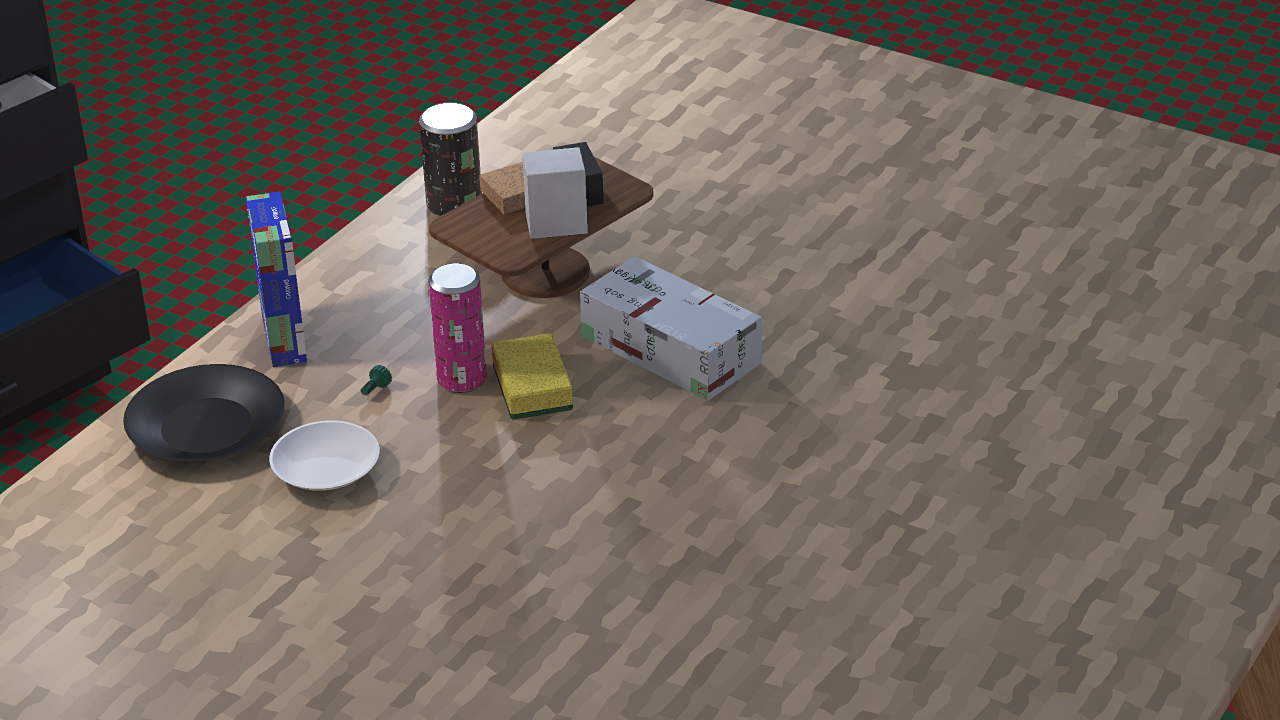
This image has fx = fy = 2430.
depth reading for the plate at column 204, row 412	2.5 meters.
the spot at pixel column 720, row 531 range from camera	2.4 meters.
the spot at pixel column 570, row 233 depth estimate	2.6 meters.
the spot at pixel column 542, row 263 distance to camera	2.7 meters.
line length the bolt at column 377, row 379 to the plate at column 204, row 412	0.2 meters.
